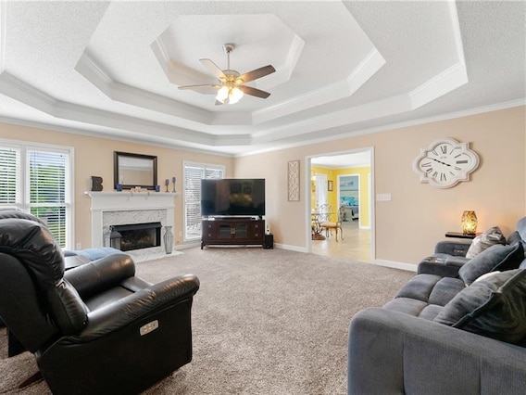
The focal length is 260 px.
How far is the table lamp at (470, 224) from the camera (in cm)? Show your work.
Opposite edges: (469, 210), (469, 235)
Real size ≈ 34.4 cm
Apparent size = 235 - 210 = 25 px
Distance = focal length × real size / apparent size = 260 × 34.4 / 25 = 357.8 cm
